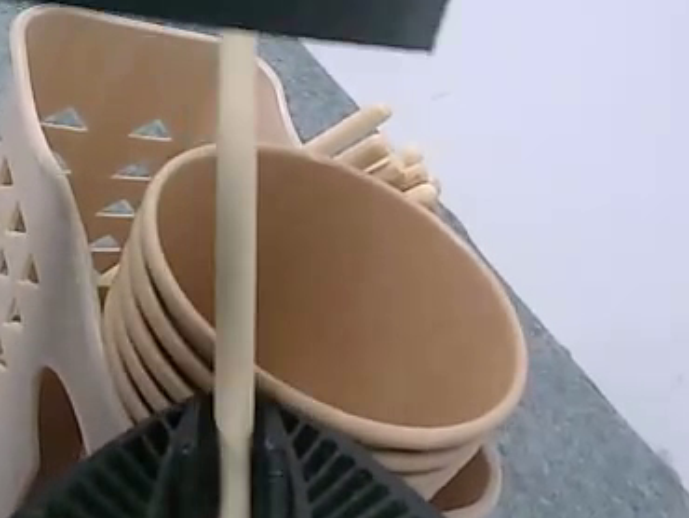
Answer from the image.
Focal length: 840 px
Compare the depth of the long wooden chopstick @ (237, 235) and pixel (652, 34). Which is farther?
pixel (652, 34)

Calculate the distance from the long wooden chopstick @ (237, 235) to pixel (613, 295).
roughly 20.8 in

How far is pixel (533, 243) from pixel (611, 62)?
roughly 5.5 in

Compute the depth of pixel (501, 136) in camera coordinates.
roughly 26.3 in

